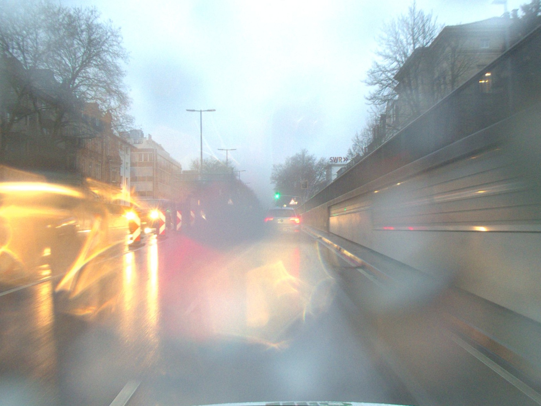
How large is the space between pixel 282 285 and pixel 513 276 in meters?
16.0

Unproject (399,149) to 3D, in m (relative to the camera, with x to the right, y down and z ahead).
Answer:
(3.32, -1.33, 14.01)

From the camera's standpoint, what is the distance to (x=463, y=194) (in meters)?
8.65

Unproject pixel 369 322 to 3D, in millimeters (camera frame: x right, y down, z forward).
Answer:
(1312, 1511, 7215)

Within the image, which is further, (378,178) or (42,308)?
(378,178)

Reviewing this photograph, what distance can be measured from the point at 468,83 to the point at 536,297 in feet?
12.3

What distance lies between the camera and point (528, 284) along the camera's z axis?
637cm

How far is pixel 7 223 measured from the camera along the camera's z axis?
10087 mm

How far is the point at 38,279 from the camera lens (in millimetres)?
10222

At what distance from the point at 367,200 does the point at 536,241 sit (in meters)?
10.9

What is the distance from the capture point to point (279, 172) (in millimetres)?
72860

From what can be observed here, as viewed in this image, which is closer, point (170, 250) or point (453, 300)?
point (453, 300)

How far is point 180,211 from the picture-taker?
2920 centimetres

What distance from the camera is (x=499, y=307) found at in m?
7.29

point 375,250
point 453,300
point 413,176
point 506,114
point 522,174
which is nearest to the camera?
point 522,174

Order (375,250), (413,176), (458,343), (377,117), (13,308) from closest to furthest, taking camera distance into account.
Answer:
1. (458,343)
2. (13,308)
3. (413,176)
4. (375,250)
5. (377,117)

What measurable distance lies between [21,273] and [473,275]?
25.8 feet

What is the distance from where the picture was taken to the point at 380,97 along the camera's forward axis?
135 ft

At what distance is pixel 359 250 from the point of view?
1742cm

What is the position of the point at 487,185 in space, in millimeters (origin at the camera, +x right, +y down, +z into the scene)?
(3094, -237, 7737)

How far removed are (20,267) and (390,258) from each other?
8726 mm

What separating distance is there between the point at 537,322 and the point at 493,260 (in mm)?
1245

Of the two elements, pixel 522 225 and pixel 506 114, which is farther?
pixel 506 114
